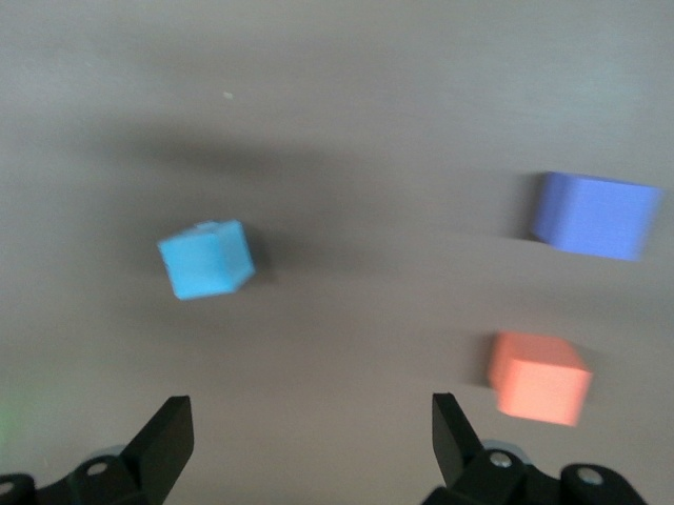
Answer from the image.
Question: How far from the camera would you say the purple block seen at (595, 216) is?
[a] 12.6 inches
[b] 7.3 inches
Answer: [a] 12.6 inches

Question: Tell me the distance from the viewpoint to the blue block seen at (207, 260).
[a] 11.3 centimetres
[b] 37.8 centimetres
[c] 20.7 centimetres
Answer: [b] 37.8 centimetres

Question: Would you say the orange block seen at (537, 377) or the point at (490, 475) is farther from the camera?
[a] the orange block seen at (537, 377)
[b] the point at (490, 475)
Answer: [a] the orange block seen at (537, 377)

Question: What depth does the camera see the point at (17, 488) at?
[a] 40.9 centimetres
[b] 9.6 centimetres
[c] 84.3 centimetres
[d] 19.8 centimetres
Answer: [b] 9.6 centimetres

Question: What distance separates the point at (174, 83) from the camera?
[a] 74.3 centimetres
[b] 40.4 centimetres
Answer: [b] 40.4 centimetres

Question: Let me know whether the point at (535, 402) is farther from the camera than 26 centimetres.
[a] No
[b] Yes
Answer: [b] Yes

